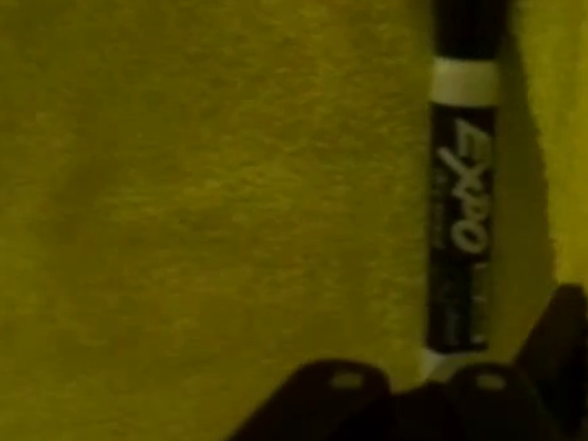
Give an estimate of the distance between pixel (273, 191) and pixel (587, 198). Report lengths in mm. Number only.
114
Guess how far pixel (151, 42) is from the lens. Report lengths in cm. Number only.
24.5
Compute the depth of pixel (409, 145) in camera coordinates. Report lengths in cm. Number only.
23.9
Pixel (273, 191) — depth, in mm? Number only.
251
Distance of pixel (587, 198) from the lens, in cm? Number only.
15.0
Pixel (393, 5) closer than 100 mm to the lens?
no
